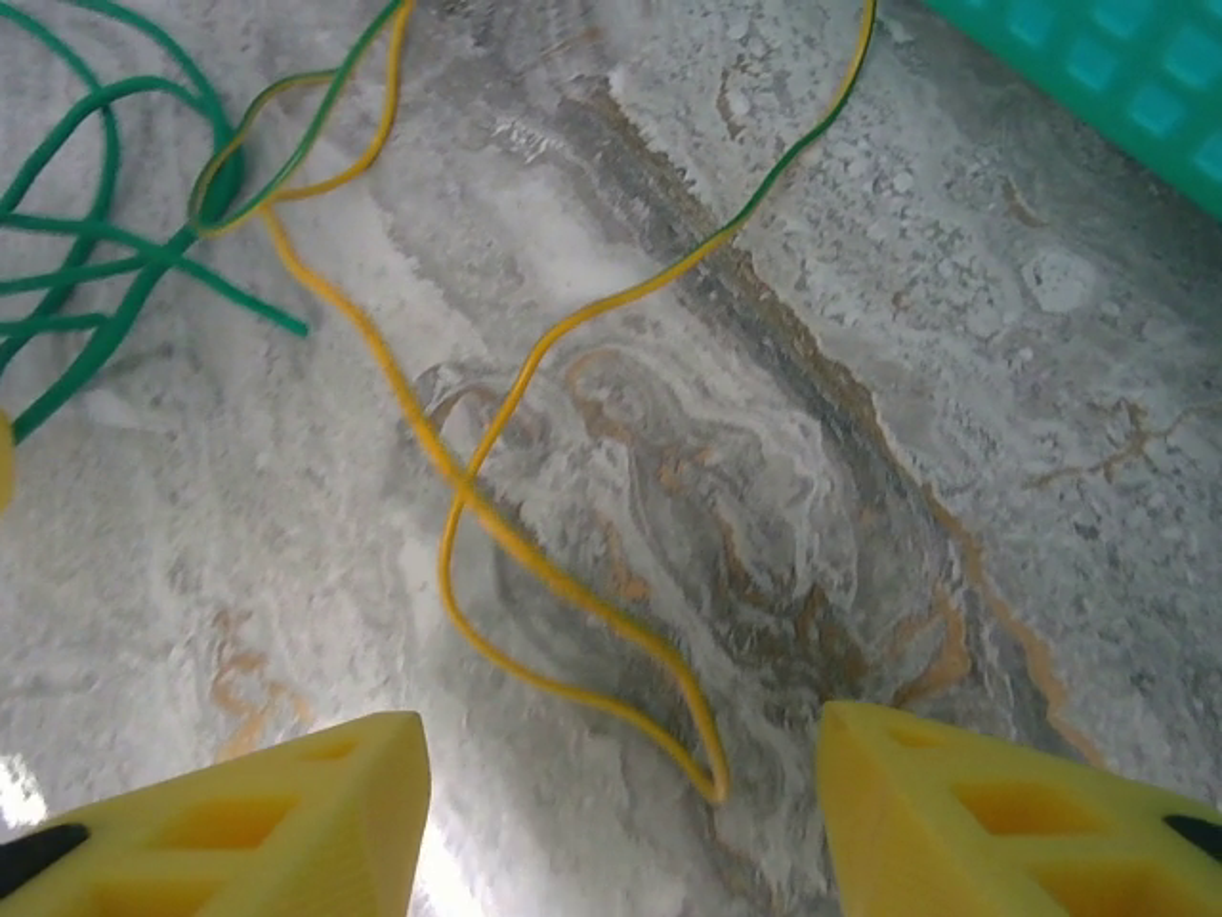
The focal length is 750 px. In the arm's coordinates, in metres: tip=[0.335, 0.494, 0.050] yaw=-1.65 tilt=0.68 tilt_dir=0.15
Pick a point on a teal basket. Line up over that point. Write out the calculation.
Teal basket: at (1135, 65)
Where the gripper would land: (651, 717)
Error right in the image ≈ 0.071 m
Error up in the image ≈ 0.083 m
Image right, in the arm's axes = (cos(yaw), sin(yaw)) = (cos(-1.65), sin(-1.65)) = (-0.079, -0.997)
Image up, in the arm's axes = (-sin(yaw), cos(yaw)) = (0.997, -0.079)
Move = error right × image right + error up × image up = 0.071 × (-0.079, -0.997) + 0.083 × (0.997, -0.079) = (0.077, -0.077) m
Goal = tip + move = (0.335, 0.494) + (0.077, -0.077) = (0.412, 0.417) m
Distance to move = √(0.077² + (-0.077)²) = 0.109 m
Lined up to begin with (within 0.02 m)? 0.109 ≥ 0.02, so no
